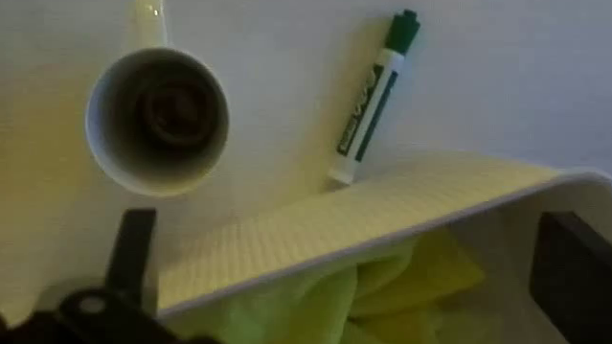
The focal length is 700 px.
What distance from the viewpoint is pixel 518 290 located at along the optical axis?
1.612 feet

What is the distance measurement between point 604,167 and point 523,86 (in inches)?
3.18

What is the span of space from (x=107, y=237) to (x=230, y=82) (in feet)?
0.455

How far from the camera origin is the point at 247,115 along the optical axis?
1.580 feet

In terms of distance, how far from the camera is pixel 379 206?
0.398 metres

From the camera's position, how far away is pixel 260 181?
19.29 inches

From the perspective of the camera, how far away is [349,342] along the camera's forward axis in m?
0.495

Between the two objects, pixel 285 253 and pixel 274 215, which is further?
pixel 274 215

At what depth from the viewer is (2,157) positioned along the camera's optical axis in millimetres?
467

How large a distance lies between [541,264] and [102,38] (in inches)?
14.46

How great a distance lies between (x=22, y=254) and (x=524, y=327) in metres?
0.346

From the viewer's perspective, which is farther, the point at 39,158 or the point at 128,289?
the point at 39,158

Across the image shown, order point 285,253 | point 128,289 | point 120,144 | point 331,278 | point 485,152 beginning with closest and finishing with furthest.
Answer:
point 128,289 < point 285,253 < point 120,144 < point 331,278 < point 485,152

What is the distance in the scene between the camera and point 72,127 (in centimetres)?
46.9

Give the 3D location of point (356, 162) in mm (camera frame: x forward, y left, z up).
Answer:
(492, -34, 7)

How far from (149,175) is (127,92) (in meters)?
0.055

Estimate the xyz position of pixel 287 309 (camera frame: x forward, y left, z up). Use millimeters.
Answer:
(444, 12, -85)

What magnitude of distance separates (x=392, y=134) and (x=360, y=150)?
0.026 meters

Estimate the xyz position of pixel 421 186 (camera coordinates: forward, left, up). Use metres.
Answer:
(0.425, -0.067, -0.008)

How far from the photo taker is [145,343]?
0.332ft

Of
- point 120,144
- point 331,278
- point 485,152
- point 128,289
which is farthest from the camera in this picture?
point 485,152

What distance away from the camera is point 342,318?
45.3 centimetres

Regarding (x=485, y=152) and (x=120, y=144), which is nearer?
(x=120, y=144)
